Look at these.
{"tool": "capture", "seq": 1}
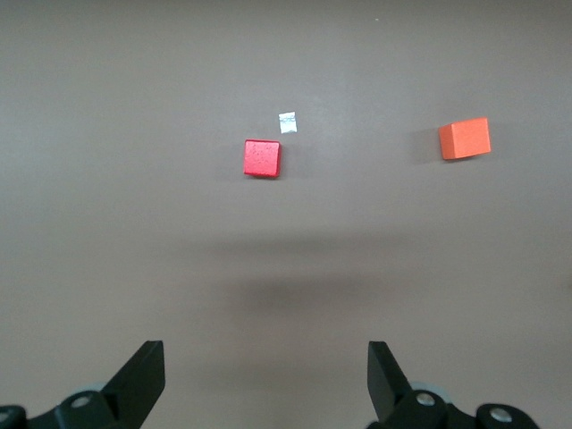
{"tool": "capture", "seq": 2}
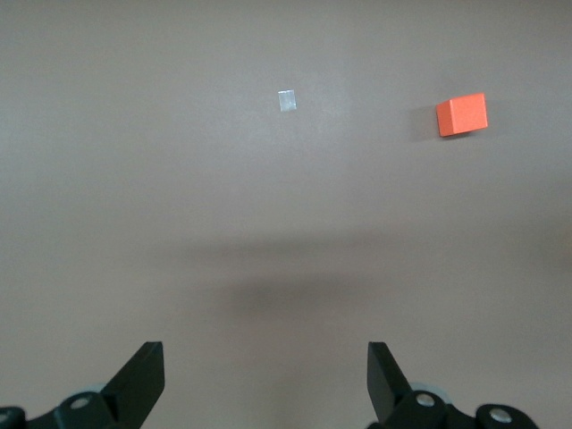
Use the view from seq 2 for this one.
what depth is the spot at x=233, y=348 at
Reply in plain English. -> From where the picture was taken, the spot at x=233, y=348 is about 0.587 m away.
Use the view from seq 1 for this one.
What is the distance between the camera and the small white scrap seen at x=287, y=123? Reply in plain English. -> The range from the camera to the small white scrap seen at x=287, y=123 is 0.530 m.
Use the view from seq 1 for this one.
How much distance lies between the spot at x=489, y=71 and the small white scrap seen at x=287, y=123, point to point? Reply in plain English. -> Taking depth into account, the spot at x=489, y=71 and the small white scrap seen at x=287, y=123 are 0.309 m apart.
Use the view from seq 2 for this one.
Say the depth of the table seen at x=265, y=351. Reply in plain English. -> The camera is separated from the table seen at x=265, y=351 by 0.588 m.
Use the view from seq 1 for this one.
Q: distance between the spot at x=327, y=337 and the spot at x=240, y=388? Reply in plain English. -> The straight-line distance between the spot at x=327, y=337 and the spot at x=240, y=388 is 0.176 m.
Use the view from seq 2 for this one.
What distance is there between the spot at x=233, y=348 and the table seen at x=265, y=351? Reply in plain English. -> Measured in 3D, the distance from the spot at x=233, y=348 to the table seen at x=265, y=351 is 0.055 m.
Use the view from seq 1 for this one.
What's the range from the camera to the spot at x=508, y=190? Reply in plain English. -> The spot at x=508, y=190 appears at a camera distance of 0.530 m.
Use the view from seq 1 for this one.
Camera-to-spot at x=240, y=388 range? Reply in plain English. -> The spot at x=240, y=388 sits 0.593 m from the camera.
